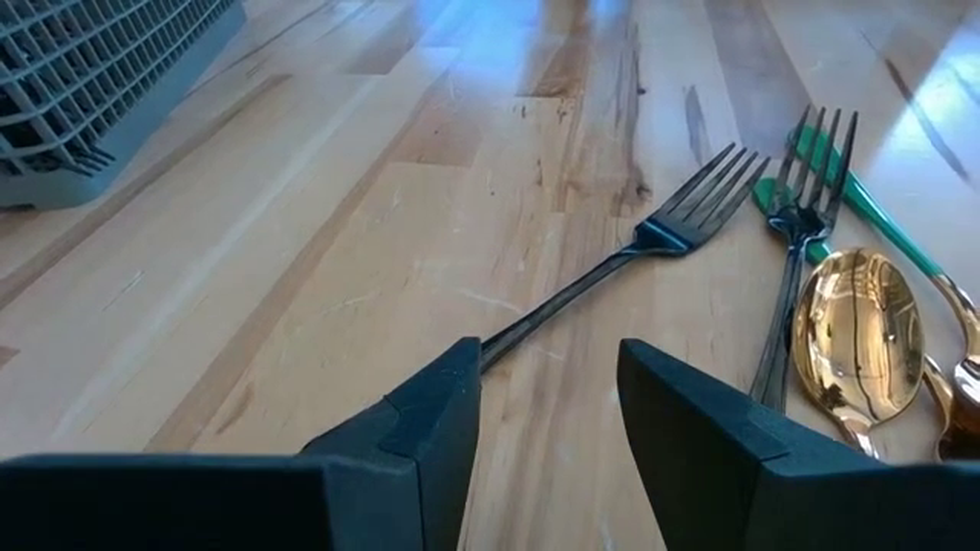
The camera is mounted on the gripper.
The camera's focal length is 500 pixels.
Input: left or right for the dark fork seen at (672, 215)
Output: For the dark fork seen at (672, 215), it's right.
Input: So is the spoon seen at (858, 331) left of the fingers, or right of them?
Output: Should be right.
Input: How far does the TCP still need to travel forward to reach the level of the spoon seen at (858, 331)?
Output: Still 2.7 centimeters.
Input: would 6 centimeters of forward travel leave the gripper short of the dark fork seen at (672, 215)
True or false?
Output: True
